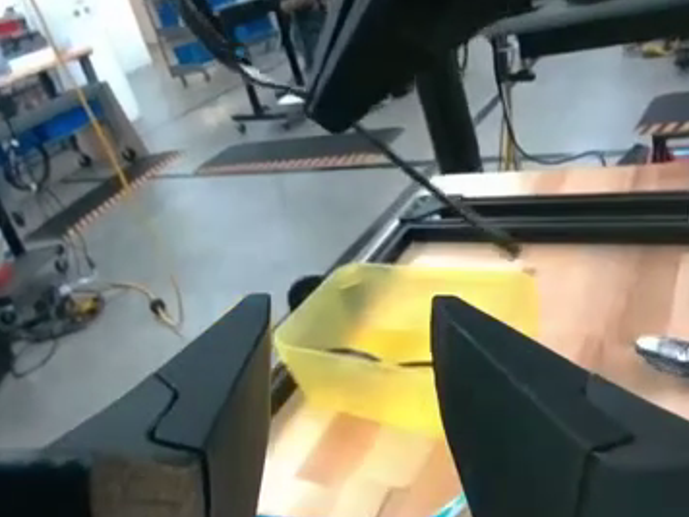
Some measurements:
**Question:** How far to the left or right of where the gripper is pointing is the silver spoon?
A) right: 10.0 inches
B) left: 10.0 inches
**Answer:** A

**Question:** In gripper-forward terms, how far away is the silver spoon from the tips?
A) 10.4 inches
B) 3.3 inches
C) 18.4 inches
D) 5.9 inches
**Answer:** A

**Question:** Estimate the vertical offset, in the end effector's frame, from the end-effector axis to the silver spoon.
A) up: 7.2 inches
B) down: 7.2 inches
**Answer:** B

